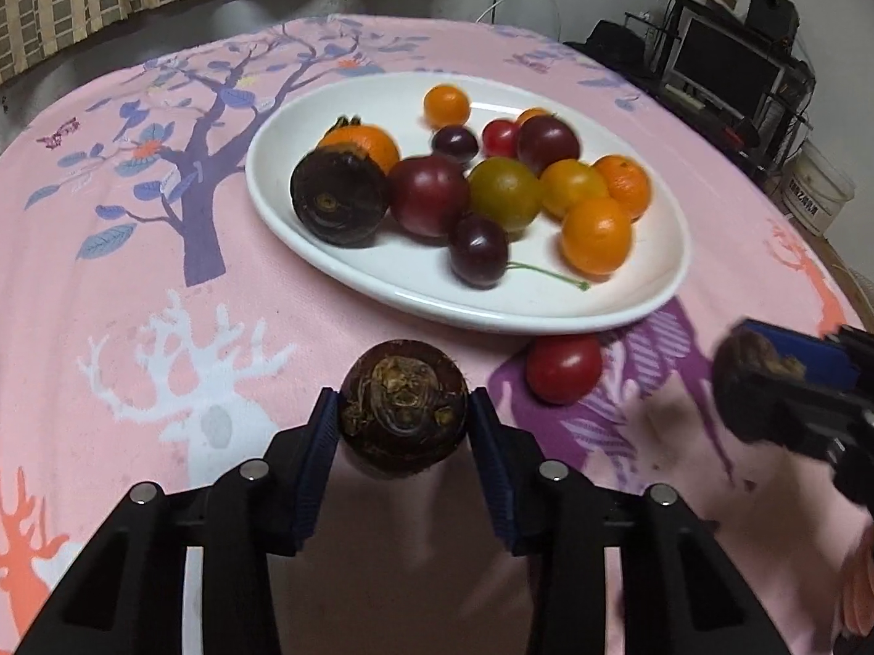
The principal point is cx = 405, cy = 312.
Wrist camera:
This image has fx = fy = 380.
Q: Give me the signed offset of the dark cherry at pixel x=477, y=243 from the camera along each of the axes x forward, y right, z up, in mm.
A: [149, 30, 25]
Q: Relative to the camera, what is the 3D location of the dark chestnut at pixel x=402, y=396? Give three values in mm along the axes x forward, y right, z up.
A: [107, 0, -26]
